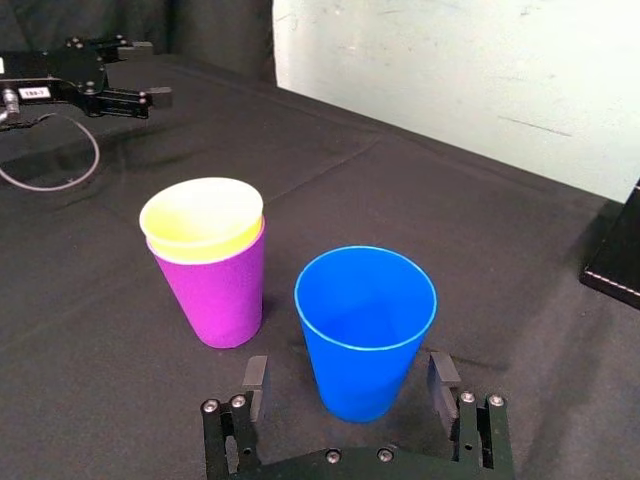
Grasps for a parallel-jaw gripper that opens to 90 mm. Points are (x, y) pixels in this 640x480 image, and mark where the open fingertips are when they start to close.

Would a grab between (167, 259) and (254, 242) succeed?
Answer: No

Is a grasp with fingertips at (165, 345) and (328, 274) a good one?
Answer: No

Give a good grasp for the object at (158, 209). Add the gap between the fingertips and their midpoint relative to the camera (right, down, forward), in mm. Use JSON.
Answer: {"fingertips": [[134, 266], [283, 235]], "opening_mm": 84, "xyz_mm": [-64, 2, 227]}

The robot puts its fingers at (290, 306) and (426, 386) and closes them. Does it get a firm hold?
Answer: Yes

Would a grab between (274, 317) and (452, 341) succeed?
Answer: Yes

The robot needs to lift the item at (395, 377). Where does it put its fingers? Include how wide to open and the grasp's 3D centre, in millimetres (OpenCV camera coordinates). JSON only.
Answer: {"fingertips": [[276, 320], [448, 343]], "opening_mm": 85, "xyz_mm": [18, 42, 194]}

